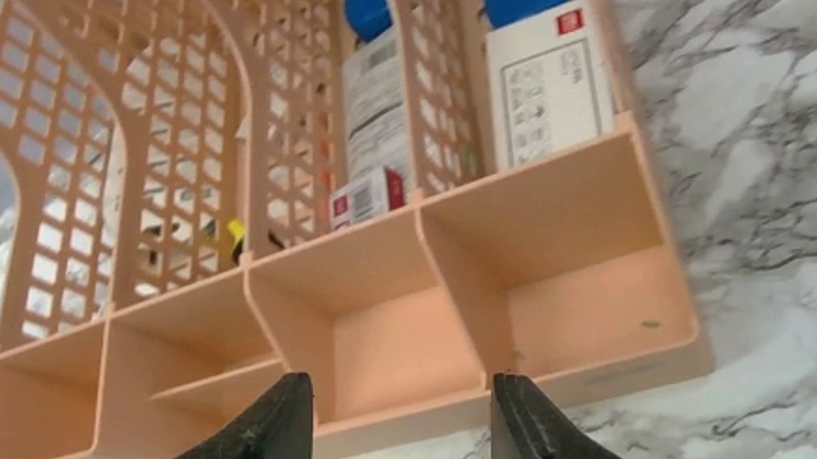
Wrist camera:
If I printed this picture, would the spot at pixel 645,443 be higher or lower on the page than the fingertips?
lower
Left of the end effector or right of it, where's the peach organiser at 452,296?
right
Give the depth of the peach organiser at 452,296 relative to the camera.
approx. 28.1 cm
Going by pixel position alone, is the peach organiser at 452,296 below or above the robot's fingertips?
above
